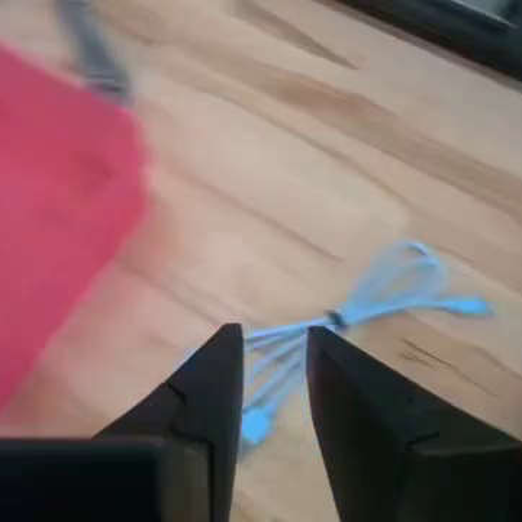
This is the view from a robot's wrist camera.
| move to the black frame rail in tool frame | Right by 16 centimeters; up by 8 centimeters; forward by 23 centimeters |
